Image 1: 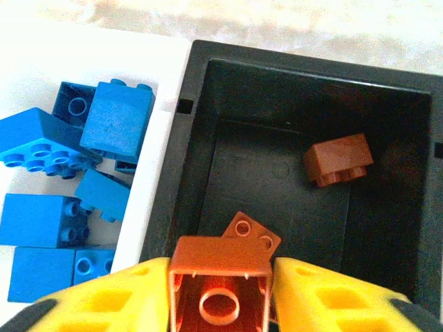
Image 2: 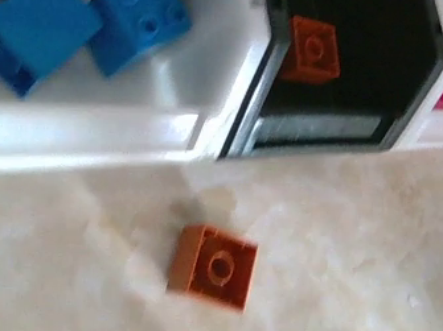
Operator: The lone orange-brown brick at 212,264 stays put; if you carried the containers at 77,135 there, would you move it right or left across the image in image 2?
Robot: Right.
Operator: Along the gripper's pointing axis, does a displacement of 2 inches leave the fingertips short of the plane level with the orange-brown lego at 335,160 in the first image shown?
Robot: Yes.
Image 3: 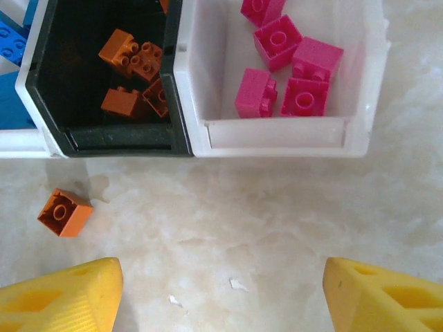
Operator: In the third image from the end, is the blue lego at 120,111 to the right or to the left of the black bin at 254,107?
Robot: Left.
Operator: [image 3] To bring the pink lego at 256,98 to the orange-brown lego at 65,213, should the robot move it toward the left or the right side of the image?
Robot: Left.
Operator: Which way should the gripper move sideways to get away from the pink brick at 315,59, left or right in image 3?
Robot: Left.
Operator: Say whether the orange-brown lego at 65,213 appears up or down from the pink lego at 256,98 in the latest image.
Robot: Down.
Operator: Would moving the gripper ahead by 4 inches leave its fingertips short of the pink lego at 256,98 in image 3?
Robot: Yes.
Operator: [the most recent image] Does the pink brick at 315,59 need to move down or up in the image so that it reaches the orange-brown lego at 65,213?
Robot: Down.
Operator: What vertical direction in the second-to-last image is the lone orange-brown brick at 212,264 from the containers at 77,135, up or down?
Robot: Down.
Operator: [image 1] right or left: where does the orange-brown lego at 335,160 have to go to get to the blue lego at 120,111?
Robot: Left.
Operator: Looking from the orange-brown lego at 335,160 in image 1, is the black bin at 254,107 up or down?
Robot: Up.
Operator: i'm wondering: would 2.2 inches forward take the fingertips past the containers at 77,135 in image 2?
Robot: No.
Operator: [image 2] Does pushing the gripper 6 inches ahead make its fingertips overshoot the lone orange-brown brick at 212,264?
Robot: Yes.
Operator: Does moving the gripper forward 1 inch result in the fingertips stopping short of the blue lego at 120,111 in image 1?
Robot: Yes.
